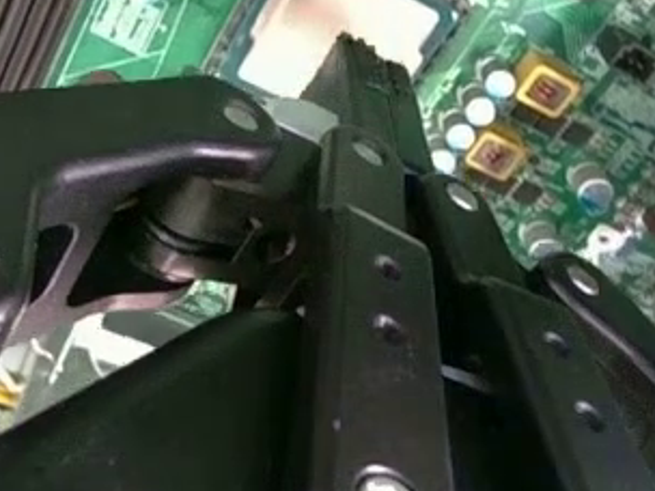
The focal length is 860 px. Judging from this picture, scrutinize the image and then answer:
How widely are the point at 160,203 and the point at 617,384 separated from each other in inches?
2.42

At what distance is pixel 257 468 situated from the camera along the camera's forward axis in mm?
71

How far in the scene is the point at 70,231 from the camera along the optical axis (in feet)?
0.31

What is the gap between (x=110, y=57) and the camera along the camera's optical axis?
18.1 cm

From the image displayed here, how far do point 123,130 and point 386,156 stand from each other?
40mm

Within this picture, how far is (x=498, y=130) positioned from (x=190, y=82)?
95 millimetres

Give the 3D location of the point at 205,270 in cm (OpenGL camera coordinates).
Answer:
(-1.6, -0.3, -11.1)

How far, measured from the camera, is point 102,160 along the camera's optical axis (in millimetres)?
91

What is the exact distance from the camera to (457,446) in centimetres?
8.5

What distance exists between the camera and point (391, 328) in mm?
85

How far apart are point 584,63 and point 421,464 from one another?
0.14m

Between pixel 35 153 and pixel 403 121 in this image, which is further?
pixel 403 121

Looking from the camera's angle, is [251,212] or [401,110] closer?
[251,212]

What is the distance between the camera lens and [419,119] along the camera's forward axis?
0.15 meters

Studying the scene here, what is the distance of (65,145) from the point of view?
89mm

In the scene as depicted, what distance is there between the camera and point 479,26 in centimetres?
17.8

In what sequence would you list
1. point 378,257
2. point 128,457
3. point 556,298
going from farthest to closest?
1. point 556,298
2. point 378,257
3. point 128,457

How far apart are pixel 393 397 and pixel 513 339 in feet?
0.07

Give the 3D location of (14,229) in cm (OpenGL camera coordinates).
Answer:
(-2.8, 0.1, -7.6)

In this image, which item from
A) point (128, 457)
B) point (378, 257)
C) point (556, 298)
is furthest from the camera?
point (556, 298)

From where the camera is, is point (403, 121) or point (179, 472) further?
point (403, 121)

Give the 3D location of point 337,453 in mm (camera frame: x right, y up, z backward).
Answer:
(1, -16, -68)
